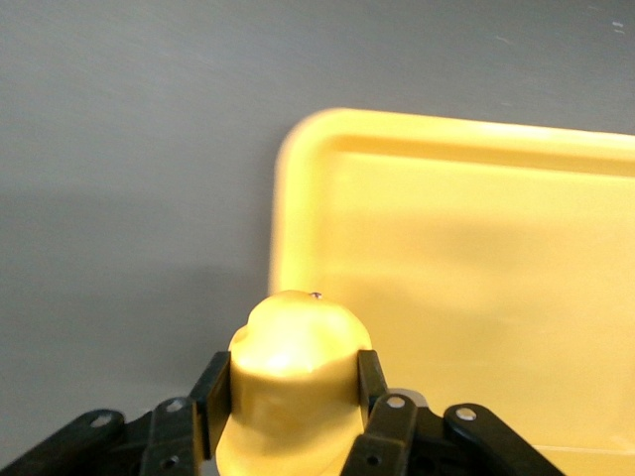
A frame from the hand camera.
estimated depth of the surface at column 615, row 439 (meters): 0.295
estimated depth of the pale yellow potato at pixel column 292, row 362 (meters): 0.138
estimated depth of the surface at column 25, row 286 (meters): 0.264
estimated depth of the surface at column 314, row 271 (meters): 0.257
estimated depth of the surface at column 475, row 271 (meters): 0.265
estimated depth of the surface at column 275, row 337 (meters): 0.143
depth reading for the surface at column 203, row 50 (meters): 0.232
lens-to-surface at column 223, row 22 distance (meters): 0.228
